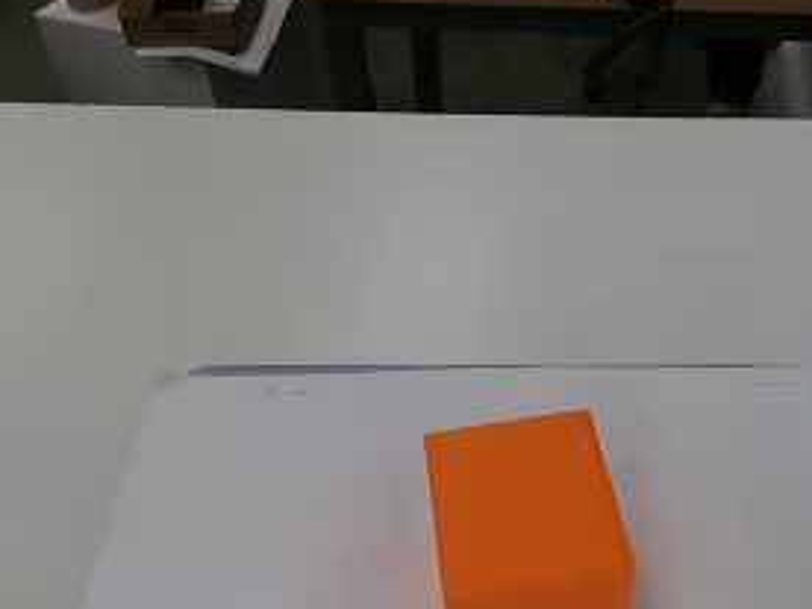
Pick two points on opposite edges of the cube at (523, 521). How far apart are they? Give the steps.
Real span ≈ 4.9 cm
Endpoints: (436, 532), (618, 510)
Apparent span = √((618 − 436)² + (532 − 510)²) = 183 px
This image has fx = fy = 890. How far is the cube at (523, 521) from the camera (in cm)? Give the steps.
Distance from the camera = focal length × real span / apparent span = 890 × 4.9 / 183 = 23.8 cm
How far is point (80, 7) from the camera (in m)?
1.624
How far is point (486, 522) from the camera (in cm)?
23.7
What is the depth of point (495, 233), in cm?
64.9
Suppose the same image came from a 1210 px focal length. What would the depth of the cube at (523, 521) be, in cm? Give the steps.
Distance from the camera = focal length × real span / apparent span = 1210 × 4.9 / 183 = 32.4 cm
